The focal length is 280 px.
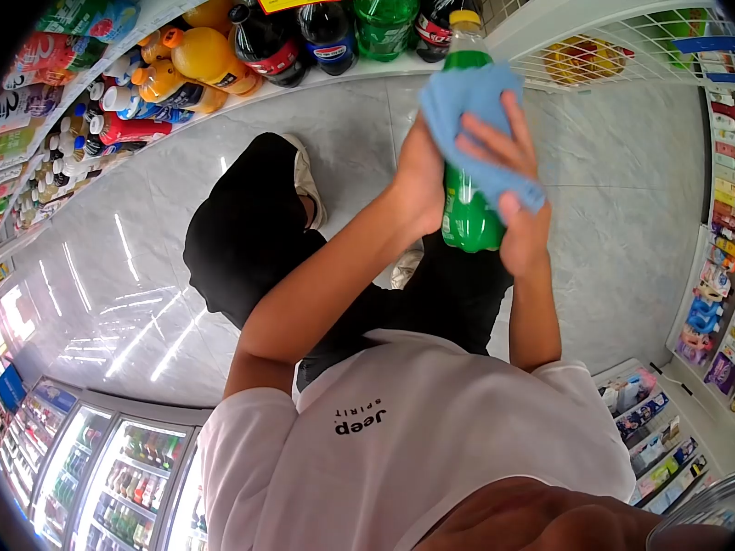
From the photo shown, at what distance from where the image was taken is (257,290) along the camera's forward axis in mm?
287

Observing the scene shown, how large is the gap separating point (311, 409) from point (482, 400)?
17.3 centimetres

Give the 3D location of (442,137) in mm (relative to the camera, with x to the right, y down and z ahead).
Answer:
(54, -103, 187)

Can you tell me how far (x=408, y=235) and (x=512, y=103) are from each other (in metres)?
0.151

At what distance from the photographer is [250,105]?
0.619 m

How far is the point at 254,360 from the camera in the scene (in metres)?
0.277

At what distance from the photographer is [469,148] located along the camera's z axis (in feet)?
0.597

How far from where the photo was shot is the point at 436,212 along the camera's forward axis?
0.819 ft

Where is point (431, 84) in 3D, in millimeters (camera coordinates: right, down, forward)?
(46, -145, 174)

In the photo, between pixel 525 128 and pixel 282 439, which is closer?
pixel 525 128

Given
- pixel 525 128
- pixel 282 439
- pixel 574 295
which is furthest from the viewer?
pixel 574 295

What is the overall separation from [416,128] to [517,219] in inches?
4.39

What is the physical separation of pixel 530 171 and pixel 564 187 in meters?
0.788

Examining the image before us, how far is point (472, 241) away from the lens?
244mm

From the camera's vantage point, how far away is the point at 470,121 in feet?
0.581

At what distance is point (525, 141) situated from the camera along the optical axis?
0.187 meters

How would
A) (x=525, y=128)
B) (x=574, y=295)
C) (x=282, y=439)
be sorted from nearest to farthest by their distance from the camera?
1. (x=525, y=128)
2. (x=282, y=439)
3. (x=574, y=295)

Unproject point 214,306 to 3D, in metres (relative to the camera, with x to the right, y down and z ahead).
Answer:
(-0.178, 0.035, 0.293)

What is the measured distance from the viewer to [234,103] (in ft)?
1.760

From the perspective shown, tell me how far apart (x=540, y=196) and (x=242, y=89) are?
0.611m

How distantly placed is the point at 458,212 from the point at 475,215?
17 mm
